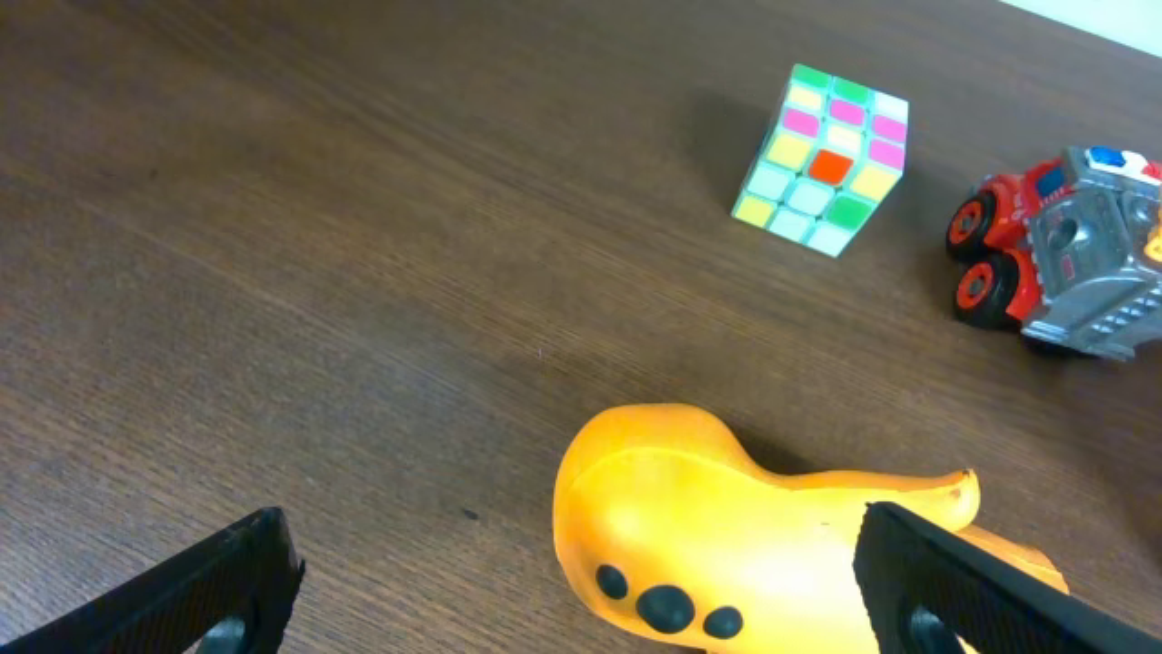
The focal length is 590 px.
<question>Seen from the camera, does the truck @ (1055, 235) have to move closer or farther to get over to the yellow toy animal @ (703, 542)?</question>
<answer>Closer</answer>
<question>left or right: which way must the multicoloured puzzle cube @ (825, 173) shift to be centred horizontally in the frame?</question>
<answer>Left</answer>
<question>Given a maximum jaw aperture of 3 in, is the multicoloured puzzle cube @ (825, 173) narrow enough to be grasped between the jaws? Answer yes or no.</question>
<answer>Yes</answer>
<question>Which way across the photo must the yellow toy animal @ (703, 542) be dragged so that it reaches the truck @ (1055, 235)? Answer right or left.</question>
<answer>Right</answer>
<question>Using the multicoloured puzzle cube @ (825, 173) as the anchor, which vertical direction in the image is the yellow toy animal @ (703, 542)? Answer up or down.</question>
<answer>Down</answer>
